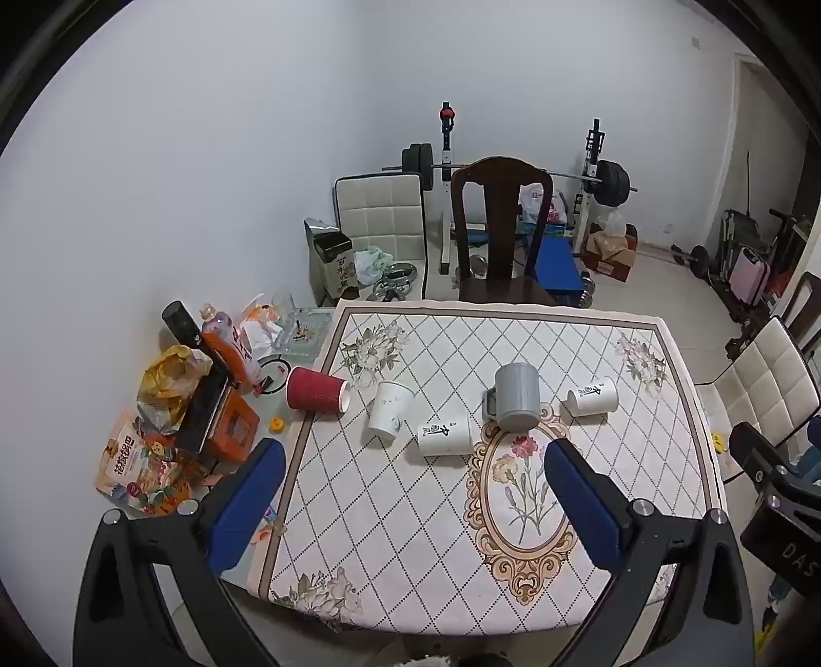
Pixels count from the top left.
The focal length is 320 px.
Which is bigger in real life, the white paper cup @ 446,436 or the grey cup @ 511,404?
(a) the grey cup
(b) the white paper cup
(a) the grey cup
Across the image, toward the grey cup @ 511,404, which way does the red cup @ 309,390 need to go? Left or right?
(a) left
(b) right
(b) right
Which horizontal direction does the white paper cup @ 446,436 take toward the red cup @ 309,390 in this image, right or left?
(a) left
(b) right
(a) left
